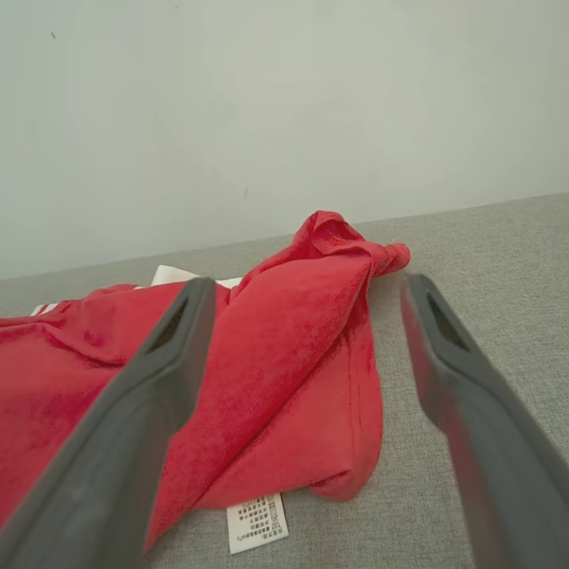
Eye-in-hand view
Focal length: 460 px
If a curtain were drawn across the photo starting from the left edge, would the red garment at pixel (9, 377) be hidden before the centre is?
yes
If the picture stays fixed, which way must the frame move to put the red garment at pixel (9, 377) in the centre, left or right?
left
